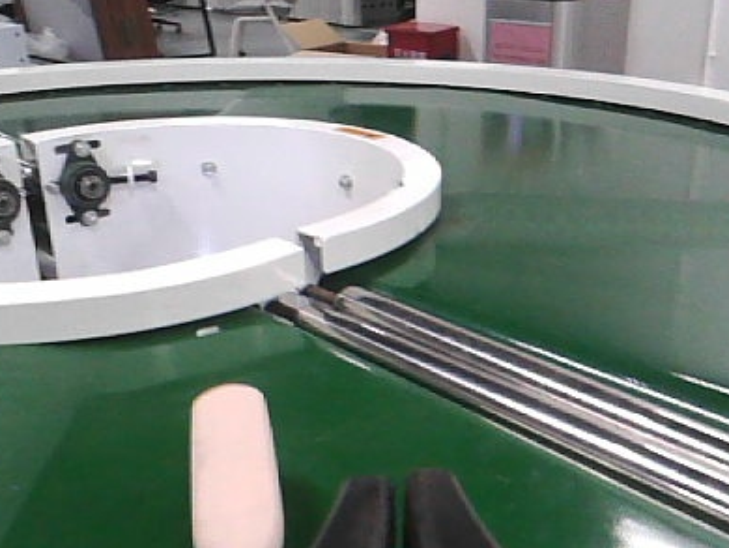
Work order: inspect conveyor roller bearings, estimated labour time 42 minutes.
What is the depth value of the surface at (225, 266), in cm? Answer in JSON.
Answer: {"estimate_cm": 71.1}
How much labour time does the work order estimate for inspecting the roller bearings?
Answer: The work order estimates 42 minutes of labour.
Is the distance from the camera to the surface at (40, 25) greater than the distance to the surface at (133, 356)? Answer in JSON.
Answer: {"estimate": true}
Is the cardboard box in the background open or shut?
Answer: Open
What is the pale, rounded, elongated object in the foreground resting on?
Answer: The green conveyor surface
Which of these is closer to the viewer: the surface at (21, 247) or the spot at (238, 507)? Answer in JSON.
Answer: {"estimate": "spot at (238, 507)"}
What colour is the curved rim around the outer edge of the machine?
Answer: The curved outer rim is white.
